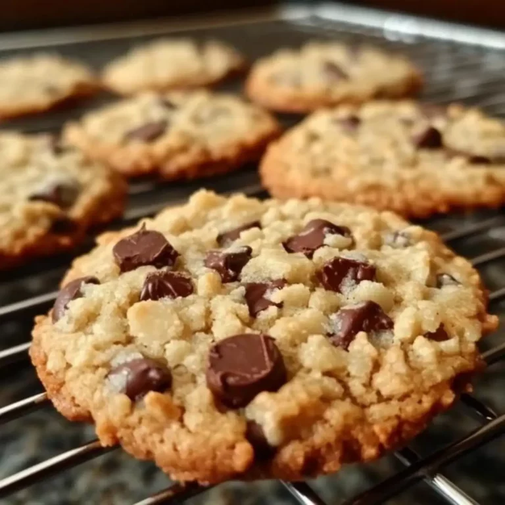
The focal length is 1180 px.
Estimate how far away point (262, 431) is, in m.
0.178
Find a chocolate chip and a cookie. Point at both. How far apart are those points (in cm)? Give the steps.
Chocolate chip: at (244, 369), depth ≈ 18.2 cm
Cookie: at (260, 336), depth ≈ 18.7 cm
Difference in the image plane ≈ 0.5 cm
Depth difference = 18.7 − 18.2 = 0.5 cm
Straight-line distance = √(difference in the image plane² + depth difference²) = √(0.5² + 0.5²) = 0.7 cm
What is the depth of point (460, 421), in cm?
21.9
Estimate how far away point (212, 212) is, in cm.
23.3
